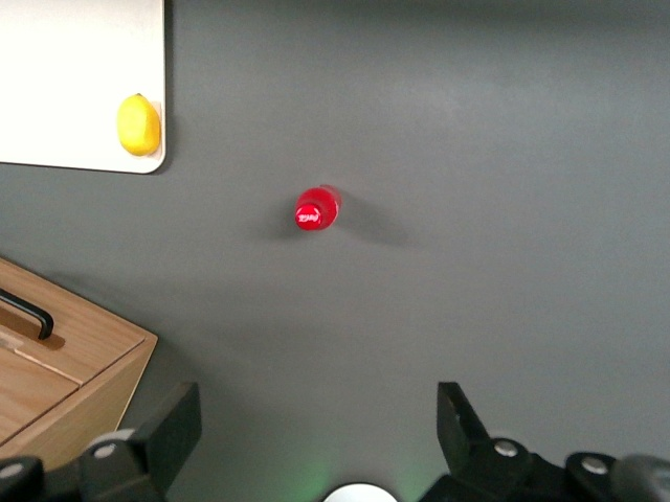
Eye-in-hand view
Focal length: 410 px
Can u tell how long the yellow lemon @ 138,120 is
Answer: About 8.3 centimeters.
